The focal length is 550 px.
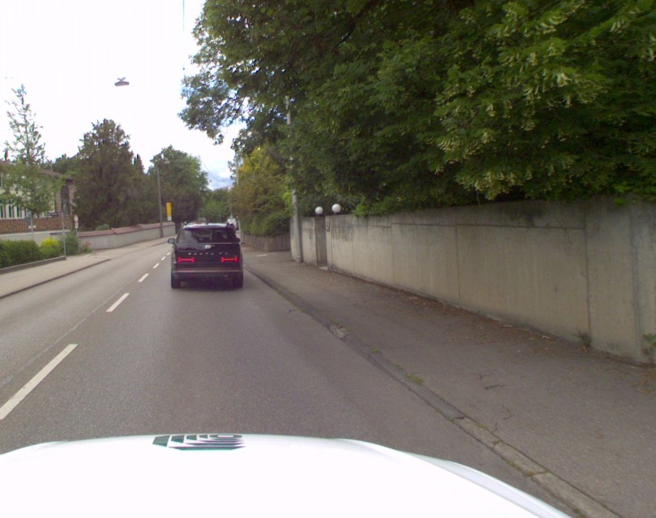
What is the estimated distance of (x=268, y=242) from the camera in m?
28.9

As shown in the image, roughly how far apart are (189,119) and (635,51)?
18836 millimetres

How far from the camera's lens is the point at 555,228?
6.85 m

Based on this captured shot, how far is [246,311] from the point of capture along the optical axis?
10.5 meters

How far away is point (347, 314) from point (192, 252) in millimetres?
5062

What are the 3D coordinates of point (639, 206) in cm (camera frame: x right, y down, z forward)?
(270, -49, 584)

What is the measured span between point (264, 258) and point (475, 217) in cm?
1905

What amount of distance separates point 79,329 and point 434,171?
5752mm

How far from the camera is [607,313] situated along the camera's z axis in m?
6.23

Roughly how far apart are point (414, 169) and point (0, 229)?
4209 cm

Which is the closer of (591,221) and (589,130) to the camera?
(589,130)

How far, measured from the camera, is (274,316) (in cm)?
990

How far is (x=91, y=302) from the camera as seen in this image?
11512 mm

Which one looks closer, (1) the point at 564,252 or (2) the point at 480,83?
(2) the point at 480,83

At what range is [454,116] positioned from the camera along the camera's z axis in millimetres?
5172

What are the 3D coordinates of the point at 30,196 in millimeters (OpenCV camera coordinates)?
(-27910, -5758, 46247)

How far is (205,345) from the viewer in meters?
7.34

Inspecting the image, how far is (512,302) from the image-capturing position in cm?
777

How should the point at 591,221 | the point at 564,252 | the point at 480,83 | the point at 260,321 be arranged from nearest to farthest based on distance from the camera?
the point at 480,83, the point at 591,221, the point at 564,252, the point at 260,321

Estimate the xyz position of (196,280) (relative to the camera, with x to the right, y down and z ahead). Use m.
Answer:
(-3.23, 0.53, 12.92)

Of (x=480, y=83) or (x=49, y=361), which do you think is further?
(x=49, y=361)

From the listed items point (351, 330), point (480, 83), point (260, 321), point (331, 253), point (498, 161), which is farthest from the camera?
point (331, 253)

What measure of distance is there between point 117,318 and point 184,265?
144 inches
